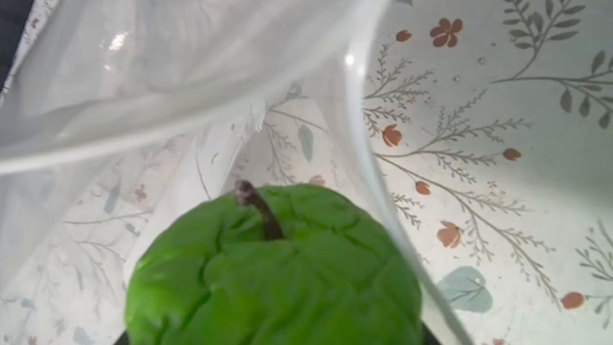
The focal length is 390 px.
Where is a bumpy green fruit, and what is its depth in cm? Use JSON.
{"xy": [274, 333], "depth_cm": 6.3}
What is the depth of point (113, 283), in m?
0.32
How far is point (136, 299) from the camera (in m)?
0.07
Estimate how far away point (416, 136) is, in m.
0.21
